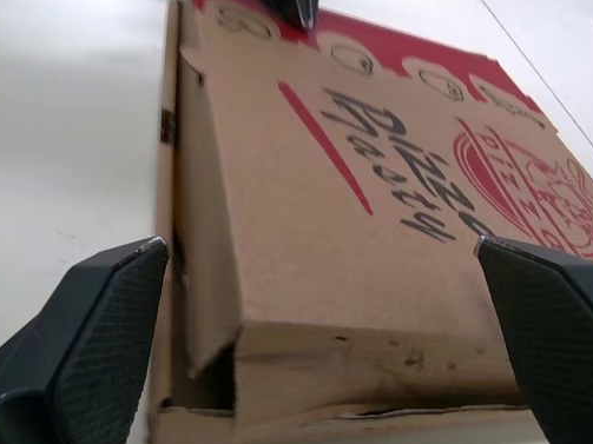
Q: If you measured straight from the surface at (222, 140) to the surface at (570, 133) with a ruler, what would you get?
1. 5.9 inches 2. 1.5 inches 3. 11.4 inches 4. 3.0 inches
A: 3
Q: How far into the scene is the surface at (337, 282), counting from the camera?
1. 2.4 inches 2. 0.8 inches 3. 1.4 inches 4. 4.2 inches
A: 4
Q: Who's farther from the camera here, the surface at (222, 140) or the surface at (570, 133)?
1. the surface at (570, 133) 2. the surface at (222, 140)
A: 1
